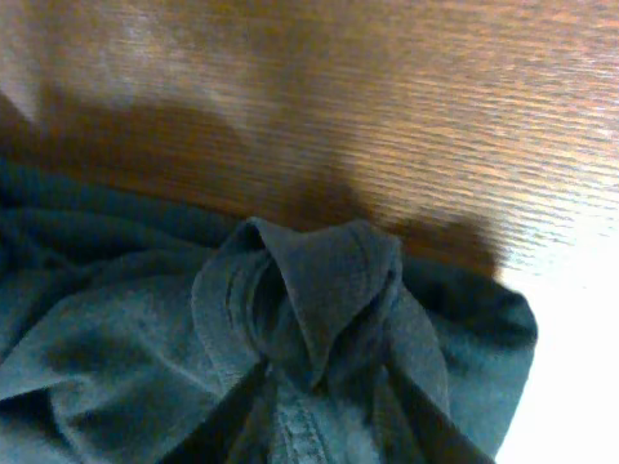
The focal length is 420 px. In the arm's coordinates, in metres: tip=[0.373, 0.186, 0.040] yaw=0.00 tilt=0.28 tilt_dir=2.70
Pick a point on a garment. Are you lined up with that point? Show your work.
Garment: pixel (302, 290)
Spot straight below the gripper: (324, 384)
Error right in the picture ≈ -0.005 m
Error up in the picture ≈ 0.024 m
Picture right, in the arm's axes = (cos(yaw), sin(yaw)) = (cos(0.00), sin(0.00)) = (1.000, 0.000)
Picture up, in the arm's axes = (-sin(yaw), cos(yaw)) = (0.000, 1.000)
Move = error right × picture right + error up × picture up = -0.005 × (1.000, 0.000) + 0.024 × (0.000, 1.000) = (-0.005, 0.024) m
Target = tip + move = (0.373, 0.186) + (-0.005, 0.024) = (0.368, 0.210) m
Length of the move = √((-0.005)² + 0.024²) = 0.025 m
Lined up (within 0.02 m)? 0.025 ≥ 0.02, so no
